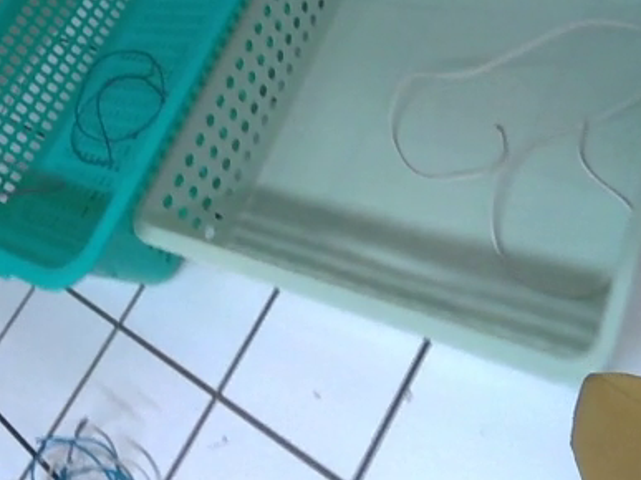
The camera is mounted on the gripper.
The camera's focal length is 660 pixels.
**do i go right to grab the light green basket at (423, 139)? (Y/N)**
Y

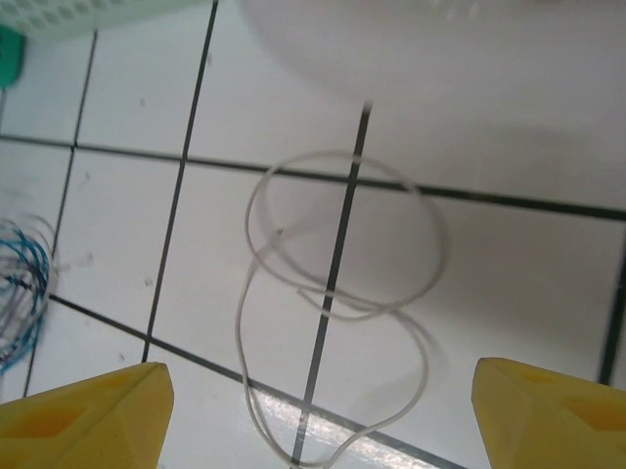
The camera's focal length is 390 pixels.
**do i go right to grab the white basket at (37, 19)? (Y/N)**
N

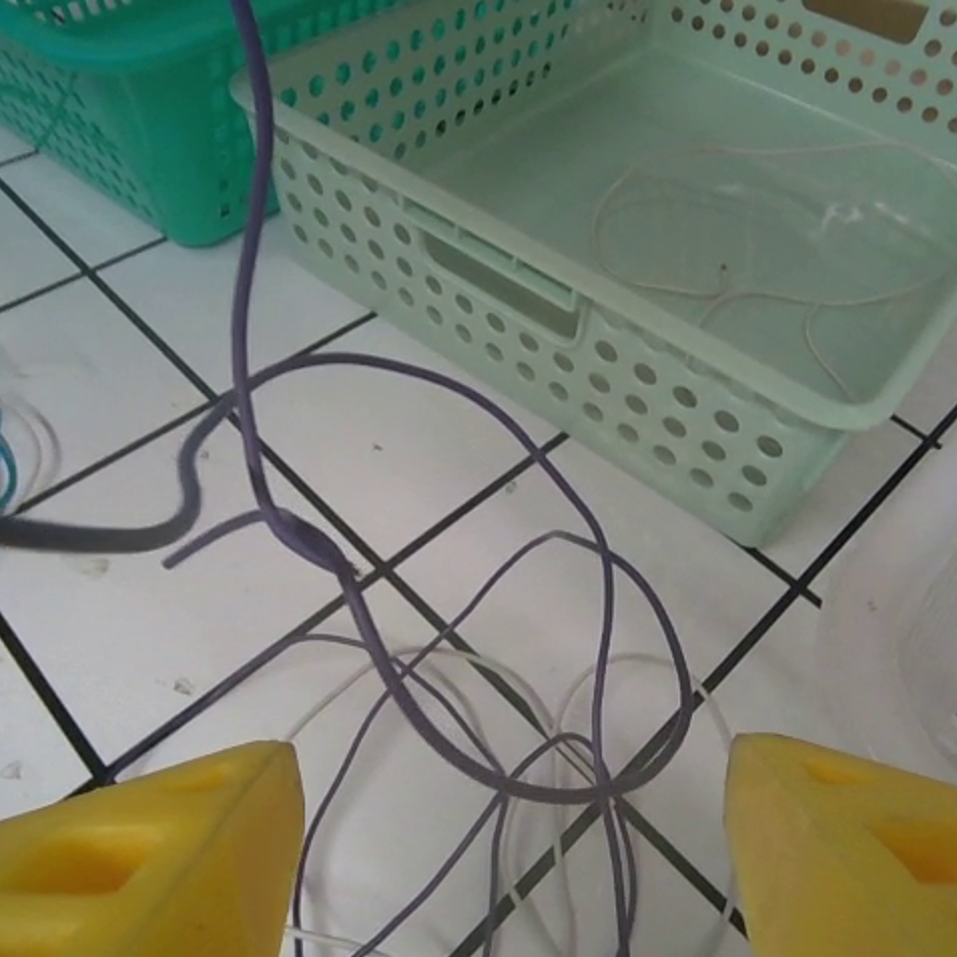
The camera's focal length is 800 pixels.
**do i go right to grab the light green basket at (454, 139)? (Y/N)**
N

